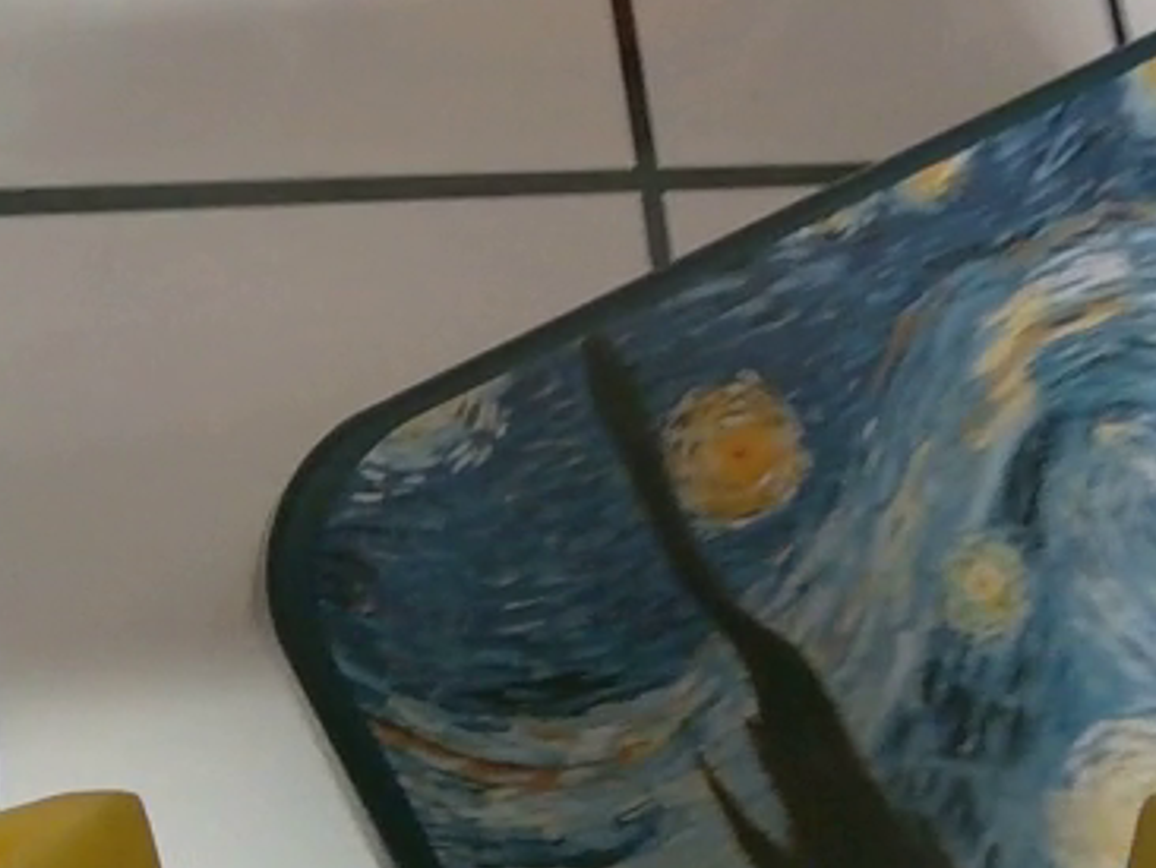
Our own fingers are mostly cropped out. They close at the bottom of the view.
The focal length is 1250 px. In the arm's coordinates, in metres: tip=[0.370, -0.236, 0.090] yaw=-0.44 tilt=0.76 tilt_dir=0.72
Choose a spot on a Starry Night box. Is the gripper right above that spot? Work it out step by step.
Starry Night box: at (762, 629)
Spot straight below the gripper: (617, 843)
Gap right in the picture ≈ 0.013 m
Gap up in the picture ≈ 0.017 m
Picture right, in the arm's axes = (cos(yaw), sin(yaw)) = (cos(-0.44), sin(-0.44)) = (0.905, -0.426)
Picture up, in the arm's axes = (-sin(yaw), cos(yaw)) = (0.426, 0.905)
Move = gap right × picture right + gap up × picture up = 0.013 × (0.905, -0.426) + 0.017 × (0.426, 0.905) = (0.019, 0.010) m
New position = tip + move = (0.370, -0.236) + (0.019, 0.010) = (0.389, -0.226) m
Length of the move = √(0.019² + 0.010²) = 0.021 m
Lined up (within 0.02 m)? 0.021 ≥ 0.02, so no
